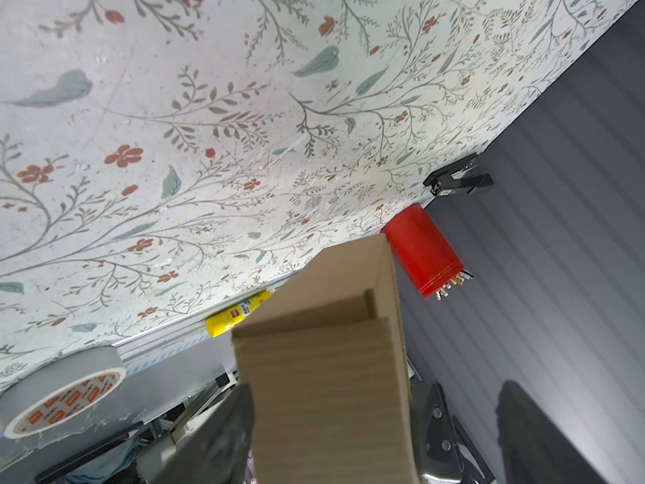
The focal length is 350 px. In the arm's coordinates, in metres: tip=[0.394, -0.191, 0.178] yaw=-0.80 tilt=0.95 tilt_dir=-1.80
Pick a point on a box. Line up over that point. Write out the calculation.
Box: at (320, 344)
Where the gripper would land: (134, 22)
Gap right in the picture ≈ -0.005 m (as if seen from straight overhead; perspective puts the point's pixel right of the landing spot)
Gap up in the picture ≈ -0.013 m
Picture right, in the arm's axes = (cos(yaw), sin(yaw)) = (cos(-0.80), sin(-0.80)) = (0.697, -0.717)
Picture up, in the arm's axes = (-sin(yaw), cos(yaw)) = (0.717, 0.697)
Move = gap right × picture right + gap up × picture up = -0.005 × (0.697, -0.717) + (-0.013) × (0.717, 0.697) = (-0.013, -0.005) m
Goal = tip + move = (0.394, -0.191) + (-0.013, -0.005) = (0.381, -0.196) m
Length of the move = √((-0.013)² + (-0.005)²) = 0.014 m
Lined up already (within 0.02 m)? 0.014 < 0.02, so yes
